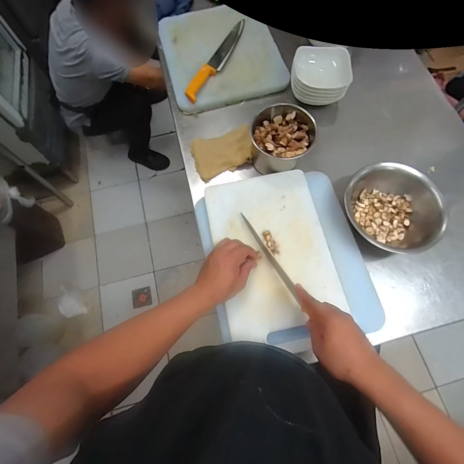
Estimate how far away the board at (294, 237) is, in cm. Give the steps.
Opposite edges: (259, 176), (291, 328)
Real size across the view ≈ 34.6 cm
Apparent size = √((291 − 259)² + (328 − 176)²) = 155 px
Focal length ≈ 270 px
Distance from the camera = focal length × real size ÷ apparent size = 270 × 34.6 ÷ 155 = 60.3 cm
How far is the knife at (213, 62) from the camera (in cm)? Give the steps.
Opposite edges: (244, 24), (186, 97)
Real size across the view ≈ 27.6 cm
Apparent size = √((244 − 186)² + (97 − 24)²) = 93 px
Distance from the camera = focal length × real size ÷ apparent size = 270 × 27.6 ÷ 93 = 80.1 cm
